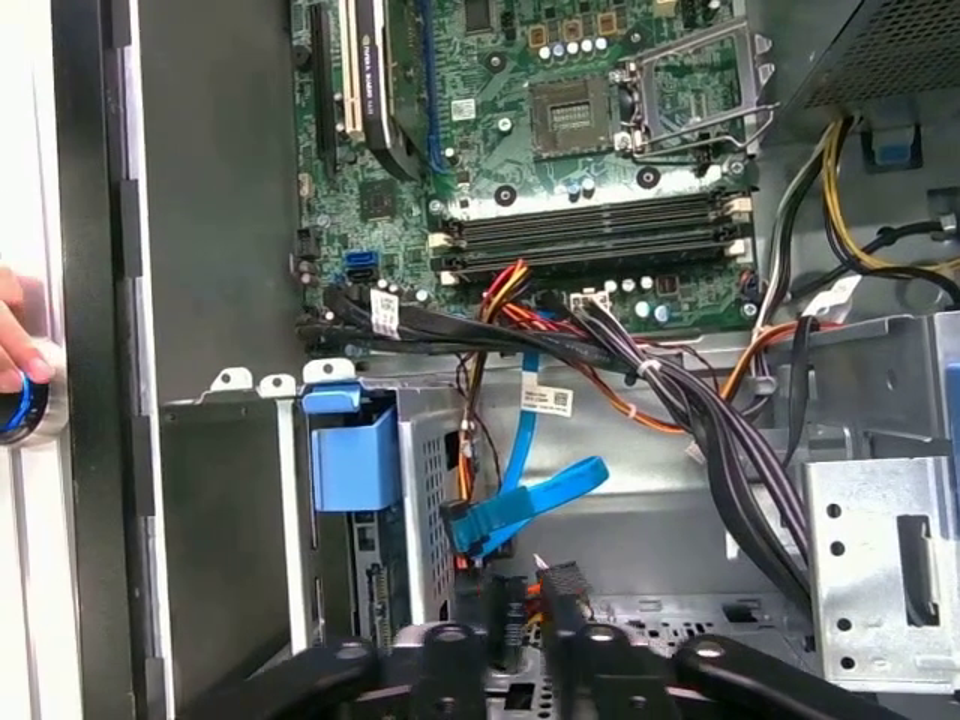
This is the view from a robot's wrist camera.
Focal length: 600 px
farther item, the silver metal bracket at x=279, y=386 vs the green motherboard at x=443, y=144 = the green motherboard
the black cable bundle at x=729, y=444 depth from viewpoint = 0.22 metres
